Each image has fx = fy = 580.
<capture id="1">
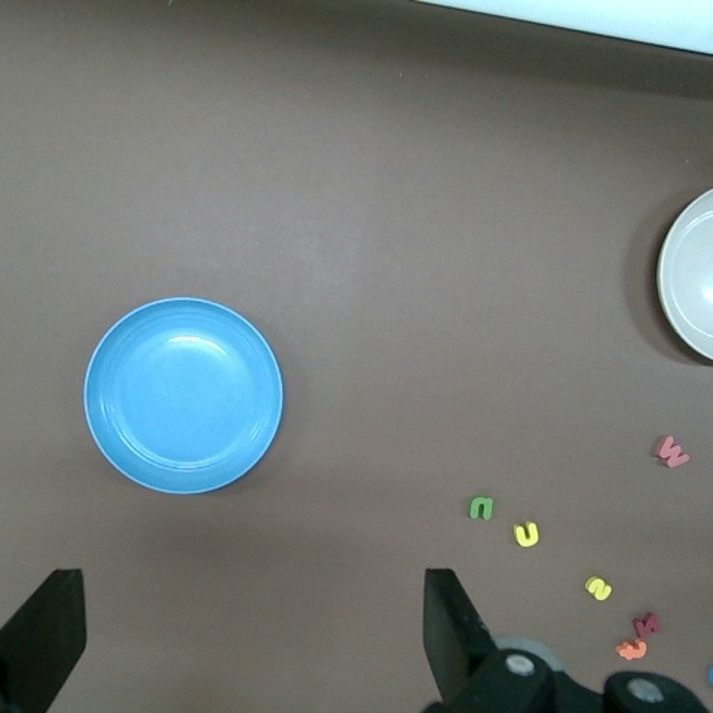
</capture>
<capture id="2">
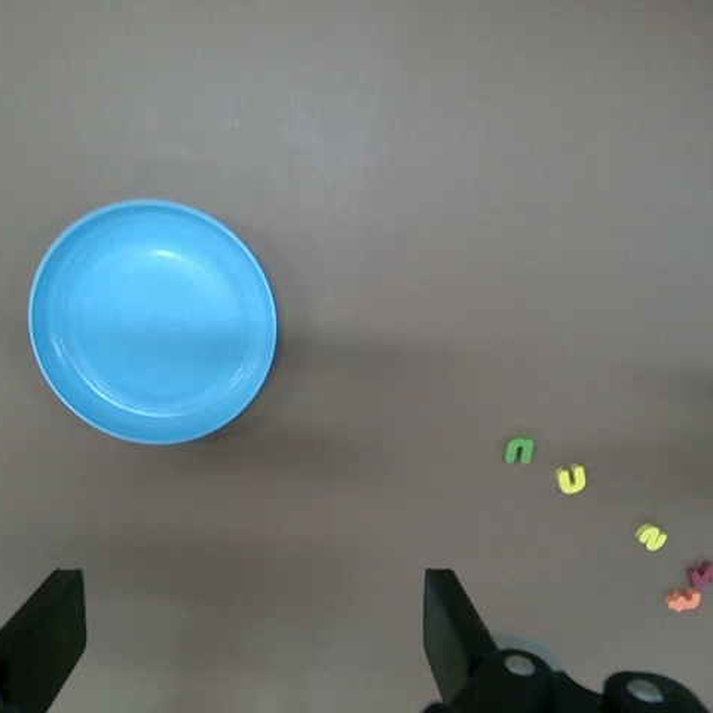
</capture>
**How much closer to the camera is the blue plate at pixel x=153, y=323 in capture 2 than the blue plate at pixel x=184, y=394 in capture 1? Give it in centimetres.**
11.6 cm

